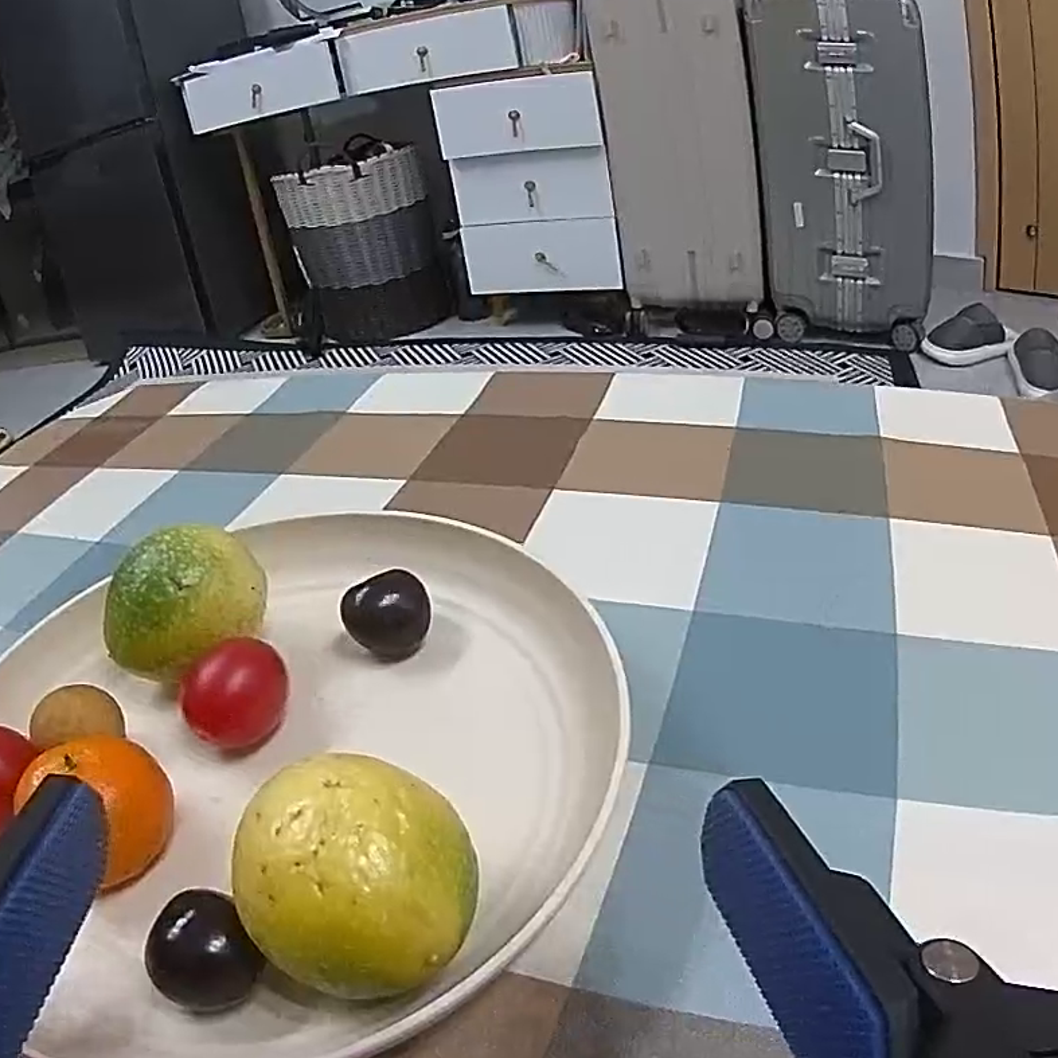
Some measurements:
Prompt: width of the red tomato located at column 235, row 690 less than 1 cm? Answer yes or no.
Response: No.

Prompt: In the frame, is the red tomato located at column 235, row 690 to the right or to the left of the cream plate located at column 512, row 702?
Response: left

